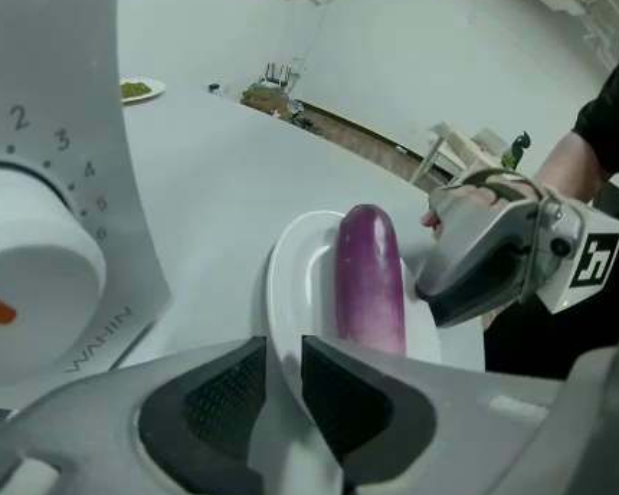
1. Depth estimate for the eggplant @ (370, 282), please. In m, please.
0.130
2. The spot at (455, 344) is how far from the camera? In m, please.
0.174
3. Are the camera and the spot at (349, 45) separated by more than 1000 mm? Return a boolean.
True
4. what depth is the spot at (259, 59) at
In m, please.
1.767
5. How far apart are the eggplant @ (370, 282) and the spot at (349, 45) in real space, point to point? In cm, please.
336.1
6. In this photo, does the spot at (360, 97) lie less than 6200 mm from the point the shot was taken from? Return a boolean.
True
